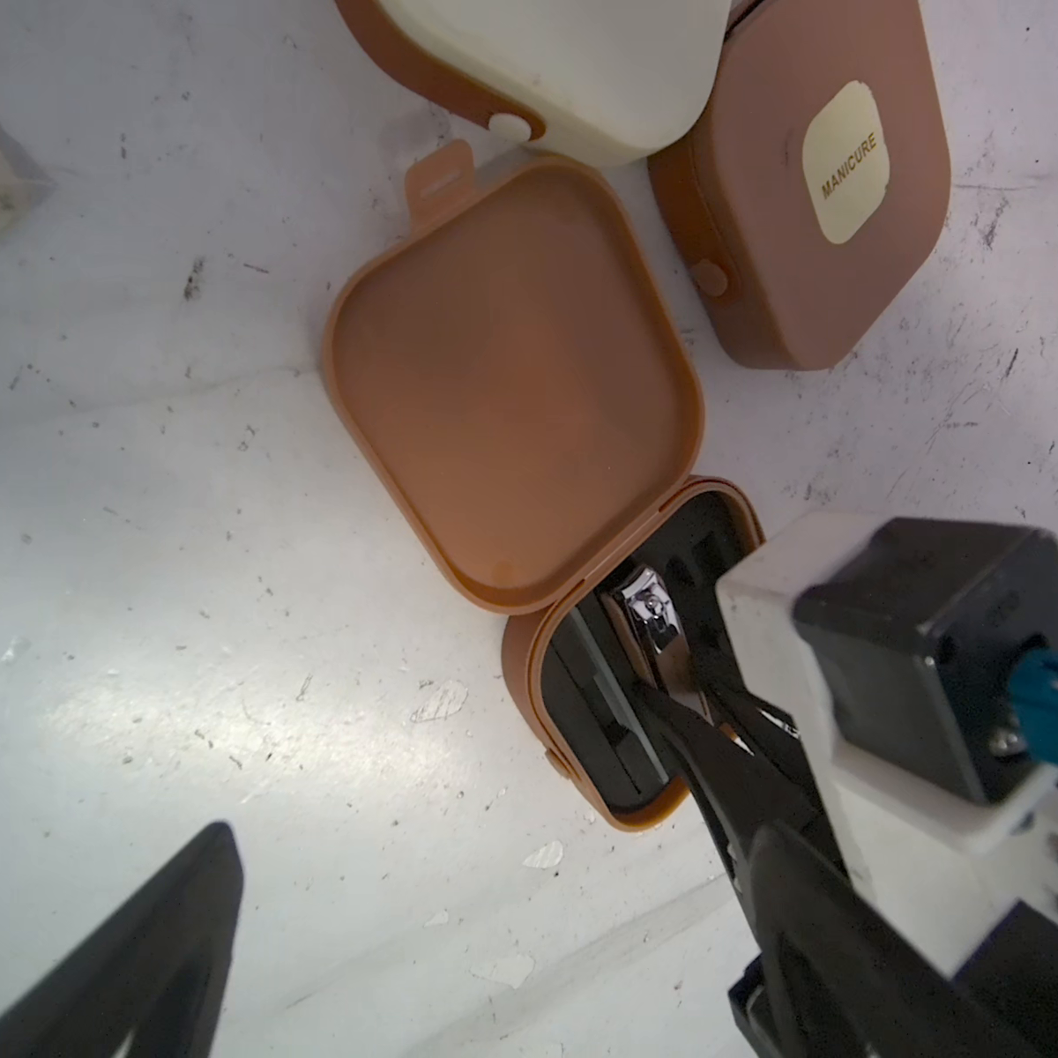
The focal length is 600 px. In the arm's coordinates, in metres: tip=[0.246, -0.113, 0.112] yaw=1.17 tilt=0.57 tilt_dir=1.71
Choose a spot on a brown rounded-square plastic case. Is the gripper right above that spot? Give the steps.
Brown rounded-square plastic case: pixel (509, 372)
Spot straight below the gripper: (350, 644)
Gap right in the picture: about 0.049 m
Gap up in the picture: about 0.075 m
Picture right, in the arm's axes = (cos(yaw), sin(yaw)) = (cos(1.17), sin(1.17)) = (0.390, 0.921)
Picture up, in the arm's axes = (-sin(yaw), cos(yaw)) = (-0.921, 0.390)
Move = gap right * picture right + gap up * picture up = 0.049 * (0.390, 0.921) + 0.075 * (-0.921, 0.390) = (-0.050, 0.074) m
New position = tip + move = (0.246, -0.113) + (-0.050, 0.074) = (0.196, -0.039) m
Length of the move = sqrt((-0.050)^2 + 0.074^2) = 0.089 m
Lined up (within 0.02 m)? 0.089 >= 0.02, so no
